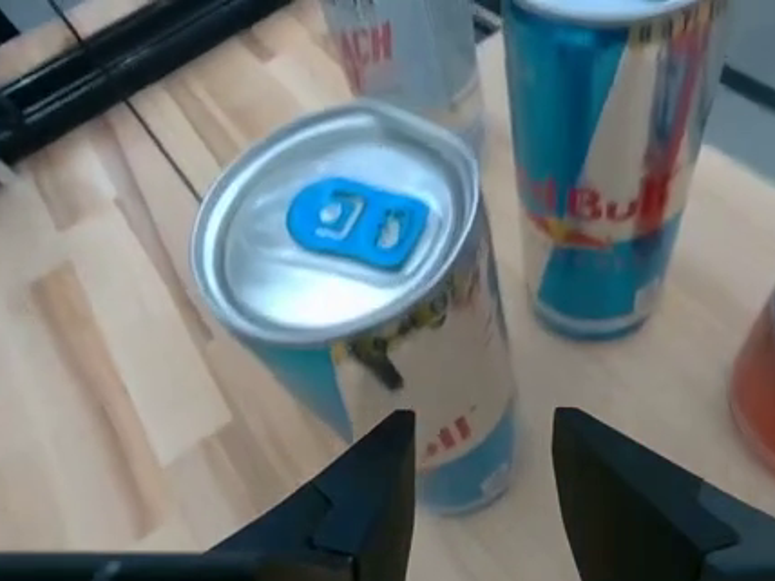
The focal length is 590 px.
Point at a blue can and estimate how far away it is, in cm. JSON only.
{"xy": [611, 62], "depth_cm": 12.6}
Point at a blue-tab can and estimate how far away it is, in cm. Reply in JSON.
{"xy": [344, 263], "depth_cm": 9.8}
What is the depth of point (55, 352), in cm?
33.9
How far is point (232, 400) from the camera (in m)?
0.300
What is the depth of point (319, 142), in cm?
11.0
